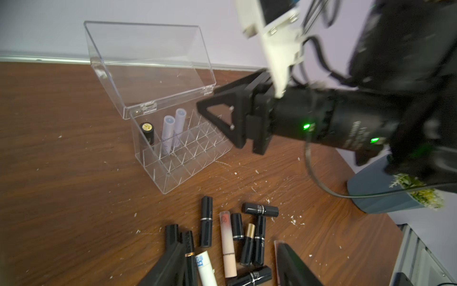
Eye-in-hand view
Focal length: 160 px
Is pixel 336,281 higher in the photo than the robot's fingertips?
no
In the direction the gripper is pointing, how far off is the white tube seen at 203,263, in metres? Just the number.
0.079
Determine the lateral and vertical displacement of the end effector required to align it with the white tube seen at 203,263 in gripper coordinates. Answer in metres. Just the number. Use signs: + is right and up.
[-0.036, -0.146]
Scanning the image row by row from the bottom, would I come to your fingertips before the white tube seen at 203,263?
no
